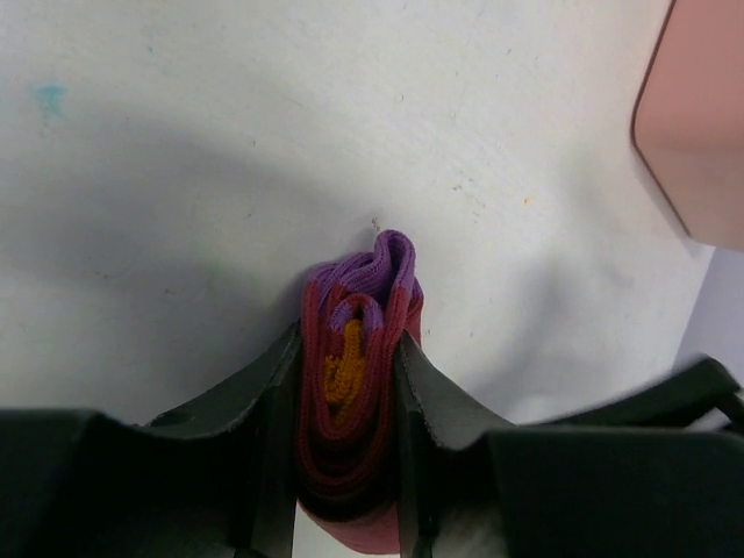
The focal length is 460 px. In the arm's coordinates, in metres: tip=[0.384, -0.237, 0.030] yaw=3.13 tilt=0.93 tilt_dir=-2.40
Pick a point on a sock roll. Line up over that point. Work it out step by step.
Sock roll: pixel (355, 394)
Where the gripper would land: (315, 319)
Offset right in the image ≈ -0.016 m, after correcting for the viewing angle (in raw pixels, the point is right of the landing spot)
Offset up in the image ≈ -0.007 m
Image right, in the arm's axes = (cos(yaw), sin(yaw)) = (cos(3.13), sin(3.13)) = (-1.000, 0.012)
Image up, in the arm's axes = (-sin(yaw), cos(yaw)) = (-0.012, -1.000)
Move = offset right × image right + offset up × image up = -0.016 × (-1.000, 0.012) + (-0.007) × (-0.012, -1.000) = (0.016, 0.007) m
New position = tip + move = (0.384, -0.237) + (0.016, 0.007) = (0.400, -0.230) m
Length of the move = √(0.016² + 0.007²) = 0.017 m
Lined up before the move (within 0.02 m)? 0.017 < 0.02, so yes
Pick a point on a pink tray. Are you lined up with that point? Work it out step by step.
Pink tray: pixel (699, 128)
Where the gripper would land: (315, 319)
Offset right in the image ≈ 0.252 m
Offset up in the image ≈ 0.071 m
Image right, in the arm's axes = (cos(yaw), sin(yaw)) = (cos(3.13), sin(3.13)) = (-1.000, 0.012)
Image up, in the arm's axes = (-sin(yaw), cos(yaw)) = (-0.012, -1.000)
Move = offset right × image right + offset up × image up = 0.252 × (-1.000, 0.012) + 0.071 × (-0.012, -1.000) = (-0.253, -0.068) m
New position = tip + move = (0.384, -0.237) + (-0.253, -0.068) = (0.131, -0.305) m
Length of the move = √((-0.253)² + (-0.068)²) = 0.262 m
Lined up (within 0.02 m)? 0.262 ≥ 0.02, so no
